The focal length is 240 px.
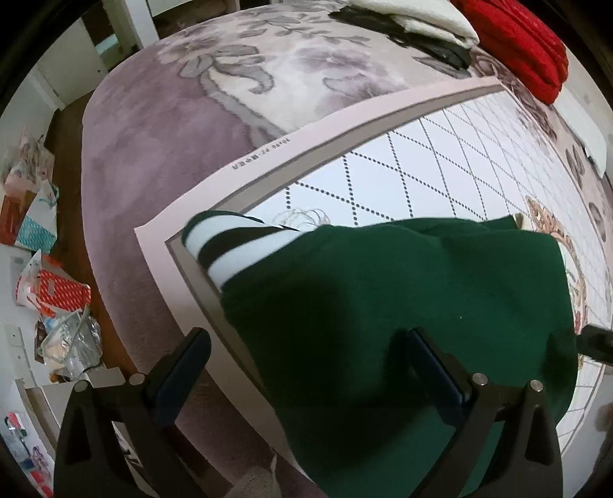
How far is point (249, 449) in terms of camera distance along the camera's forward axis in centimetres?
14.8

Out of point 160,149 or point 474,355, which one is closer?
point 474,355

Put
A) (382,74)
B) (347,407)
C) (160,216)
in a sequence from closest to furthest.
(347,407)
(160,216)
(382,74)

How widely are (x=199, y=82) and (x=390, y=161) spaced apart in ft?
0.953

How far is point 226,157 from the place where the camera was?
215 millimetres

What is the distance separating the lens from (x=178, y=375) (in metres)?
0.072

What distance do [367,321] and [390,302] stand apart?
16 millimetres

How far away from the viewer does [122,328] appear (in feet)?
0.556

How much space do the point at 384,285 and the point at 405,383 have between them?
0.053 m

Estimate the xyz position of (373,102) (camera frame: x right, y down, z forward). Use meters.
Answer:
(0.084, -0.199, 0.244)

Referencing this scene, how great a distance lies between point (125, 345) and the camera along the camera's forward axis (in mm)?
166

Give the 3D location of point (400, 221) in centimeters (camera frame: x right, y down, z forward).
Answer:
(8.3, -3.3, 19.8)

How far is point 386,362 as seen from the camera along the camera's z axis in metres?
0.104

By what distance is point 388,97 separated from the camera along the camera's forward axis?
0.249 metres

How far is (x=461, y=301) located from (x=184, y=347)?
0.147 metres

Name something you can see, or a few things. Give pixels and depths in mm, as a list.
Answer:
- mauve floral blanket [160,126]: 224 mm

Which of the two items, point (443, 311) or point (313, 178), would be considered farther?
point (313, 178)

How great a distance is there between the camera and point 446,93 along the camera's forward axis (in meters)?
0.268
